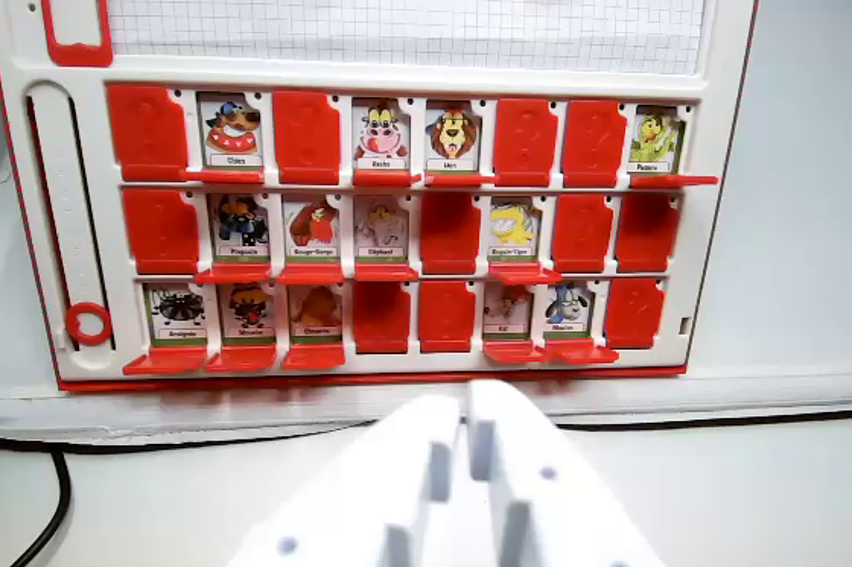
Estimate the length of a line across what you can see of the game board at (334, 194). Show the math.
True span ≈ 31.4 cm
Edge pixels: (20, 194), (718, 194)
Span in pixels = 718 - 20 = 698 px
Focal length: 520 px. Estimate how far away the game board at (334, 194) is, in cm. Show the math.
Depth = focal length × true span / span in pixels = 520 × 31.4 / 698 = 23.4 cm
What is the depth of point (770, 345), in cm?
29.5
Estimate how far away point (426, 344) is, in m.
0.261
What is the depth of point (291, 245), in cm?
24.7
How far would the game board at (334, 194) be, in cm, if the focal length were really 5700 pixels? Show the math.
Depth = focal length × true span / span in pixels = 5700 × 31.4 / 698 = 256.4 cm
